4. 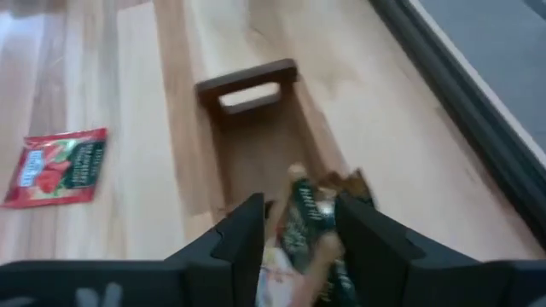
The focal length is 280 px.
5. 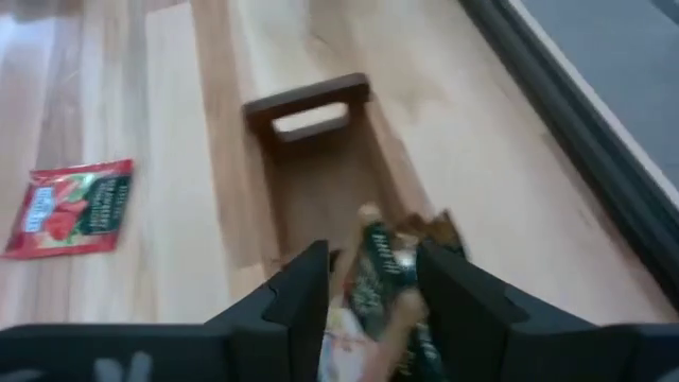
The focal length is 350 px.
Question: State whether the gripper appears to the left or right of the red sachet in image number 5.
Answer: Right

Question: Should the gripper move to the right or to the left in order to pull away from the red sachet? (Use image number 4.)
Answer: Right

